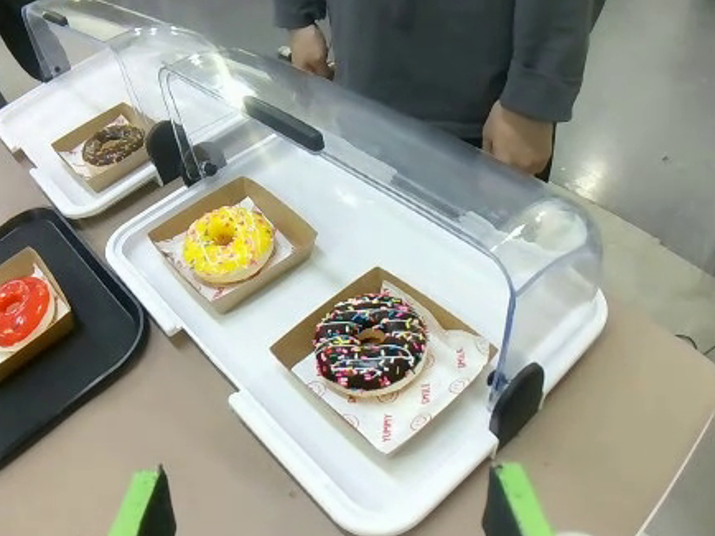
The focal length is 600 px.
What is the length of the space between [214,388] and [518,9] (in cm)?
49.5

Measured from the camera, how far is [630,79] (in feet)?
7.430

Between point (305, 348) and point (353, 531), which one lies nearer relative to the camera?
point (353, 531)

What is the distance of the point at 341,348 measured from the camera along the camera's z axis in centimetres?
47.9

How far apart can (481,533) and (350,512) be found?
0.098 metres

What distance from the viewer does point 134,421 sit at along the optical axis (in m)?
0.493

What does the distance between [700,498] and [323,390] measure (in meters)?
1.118

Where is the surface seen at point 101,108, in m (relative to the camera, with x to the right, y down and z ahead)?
(-0.411, -0.265, 0.884)

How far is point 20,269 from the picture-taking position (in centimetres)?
62.6

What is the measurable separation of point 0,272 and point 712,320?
1.638 m

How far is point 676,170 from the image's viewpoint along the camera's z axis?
1.863 meters

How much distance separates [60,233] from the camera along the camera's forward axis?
0.688m

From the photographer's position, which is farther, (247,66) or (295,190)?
(295,190)

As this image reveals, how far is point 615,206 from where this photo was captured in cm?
177.5

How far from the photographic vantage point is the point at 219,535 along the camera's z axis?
416mm

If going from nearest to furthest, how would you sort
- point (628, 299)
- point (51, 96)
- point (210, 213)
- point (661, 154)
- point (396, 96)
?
point (210, 213) → point (396, 96) → point (51, 96) → point (628, 299) → point (661, 154)

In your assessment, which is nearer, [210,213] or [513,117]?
[210,213]

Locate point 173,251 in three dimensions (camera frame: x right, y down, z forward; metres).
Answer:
(-0.194, -0.019, 0.612)

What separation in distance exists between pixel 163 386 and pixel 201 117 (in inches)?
11.29

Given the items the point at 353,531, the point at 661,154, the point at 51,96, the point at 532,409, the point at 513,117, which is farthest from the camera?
the point at 661,154

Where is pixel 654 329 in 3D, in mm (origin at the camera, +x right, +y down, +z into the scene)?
(274, 53, 500)

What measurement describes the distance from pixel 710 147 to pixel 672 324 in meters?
0.896

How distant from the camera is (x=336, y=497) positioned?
40.6cm
